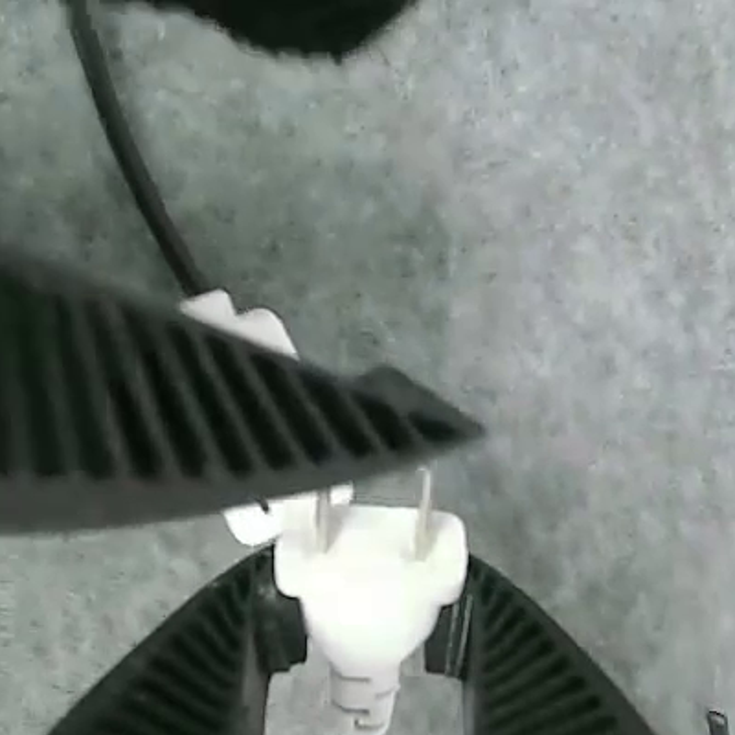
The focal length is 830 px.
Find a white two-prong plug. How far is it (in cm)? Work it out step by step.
Pixel: (373, 570)
Edge pixels: (307, 633), (468, 565)
Apparent span = √((468 - 307)² + (633 - 565)²) = 175 px
Real span ≈ 2.4 cm
Depth = focal length · real span / apparent span = 830 · 2.4 / 175 = 11.4 cm
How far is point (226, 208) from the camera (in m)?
0.201
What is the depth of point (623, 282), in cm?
23.3
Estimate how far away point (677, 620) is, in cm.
25.1
